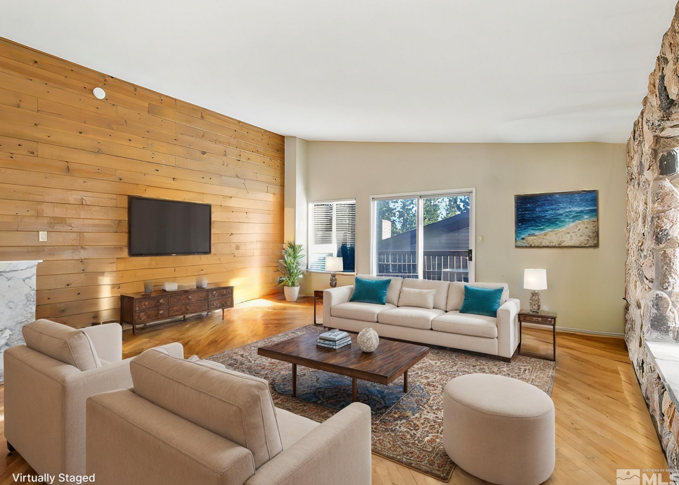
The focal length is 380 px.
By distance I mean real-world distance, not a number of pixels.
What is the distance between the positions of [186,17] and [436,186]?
4.35 m

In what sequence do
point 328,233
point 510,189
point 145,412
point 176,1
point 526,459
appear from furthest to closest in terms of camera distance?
point 328,233
point 510,189
point 176,1
point 526,459
point 145,412

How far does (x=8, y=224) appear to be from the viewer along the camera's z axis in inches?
157

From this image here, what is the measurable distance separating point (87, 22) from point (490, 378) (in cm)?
435

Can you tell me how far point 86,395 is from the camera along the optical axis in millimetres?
1801

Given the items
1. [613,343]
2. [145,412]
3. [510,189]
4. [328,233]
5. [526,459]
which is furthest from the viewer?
[328,233]

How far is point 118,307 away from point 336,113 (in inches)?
155

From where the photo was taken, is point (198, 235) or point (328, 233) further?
point (328, 233)

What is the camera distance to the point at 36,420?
6.28ft

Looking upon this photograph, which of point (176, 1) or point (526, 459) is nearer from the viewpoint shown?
point (526, 459)

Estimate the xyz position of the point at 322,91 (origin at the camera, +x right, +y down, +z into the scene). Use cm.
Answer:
(-21, -177, 444)

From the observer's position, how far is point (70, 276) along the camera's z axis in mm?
4520

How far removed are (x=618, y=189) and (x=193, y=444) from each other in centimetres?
557

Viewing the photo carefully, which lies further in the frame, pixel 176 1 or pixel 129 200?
pixel 129 200

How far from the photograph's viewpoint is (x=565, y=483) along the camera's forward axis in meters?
1.98

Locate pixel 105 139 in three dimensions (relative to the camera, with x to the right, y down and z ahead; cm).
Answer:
(-299, -132, 484)

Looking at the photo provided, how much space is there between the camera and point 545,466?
1979 mm

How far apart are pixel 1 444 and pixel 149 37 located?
3.38m

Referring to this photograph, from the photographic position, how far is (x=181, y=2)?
2930 mm

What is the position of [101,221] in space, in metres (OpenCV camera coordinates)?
(-3.02, -0.27, 4.81)

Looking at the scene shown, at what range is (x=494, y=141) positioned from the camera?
18.3 ft

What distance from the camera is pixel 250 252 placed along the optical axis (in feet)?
23.0

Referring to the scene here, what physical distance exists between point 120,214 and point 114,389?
3.79 m
